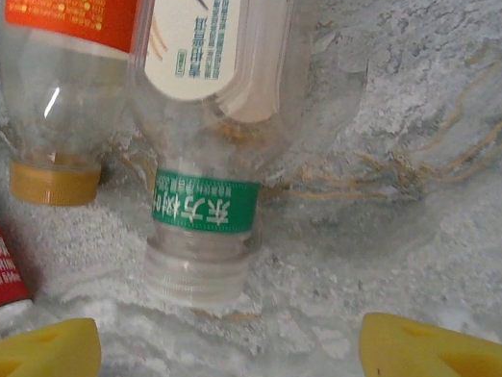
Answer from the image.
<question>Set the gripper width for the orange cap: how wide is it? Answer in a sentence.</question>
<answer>For the orange cap, the width is 1.7 cm.</answer>
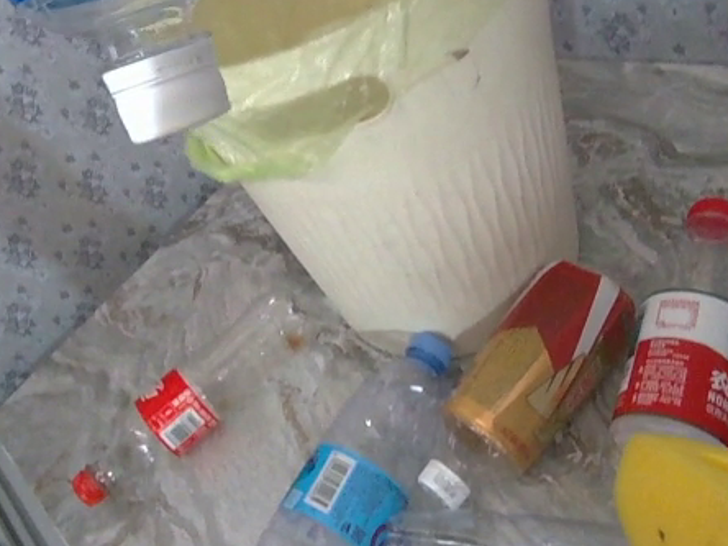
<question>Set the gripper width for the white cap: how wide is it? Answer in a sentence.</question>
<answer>For the white cap, the width is 2.0 cm.</answer>
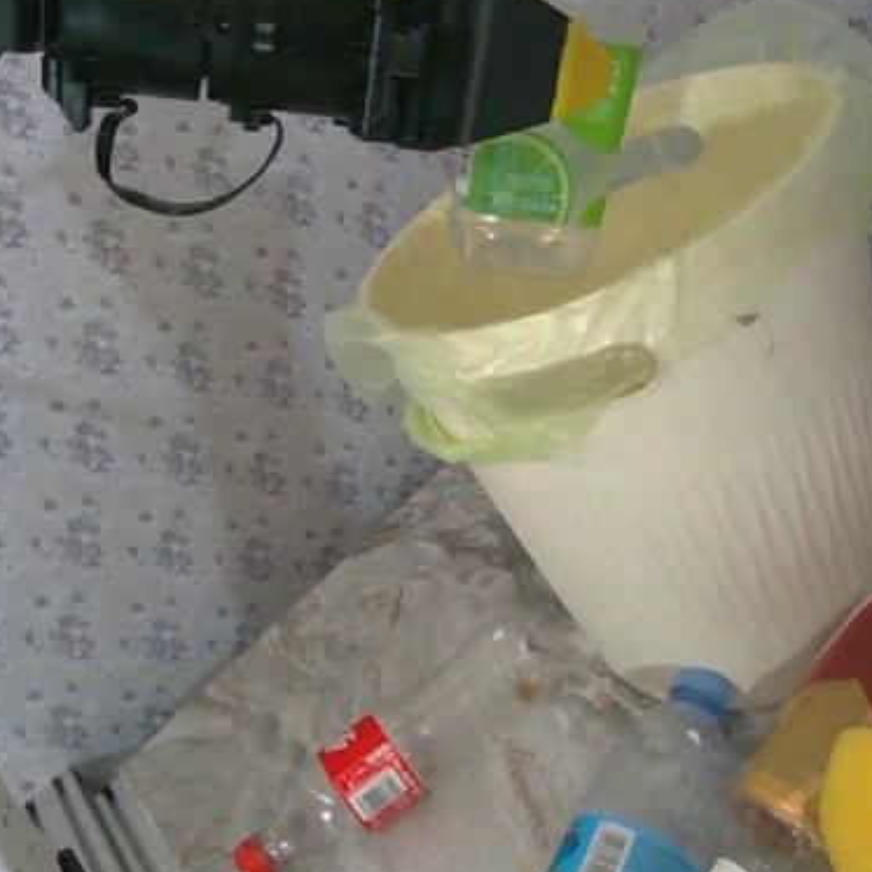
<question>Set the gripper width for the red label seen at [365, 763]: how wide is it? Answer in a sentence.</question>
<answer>For the red label seen at [365, 763], the width is 6.0 cm.</answer>
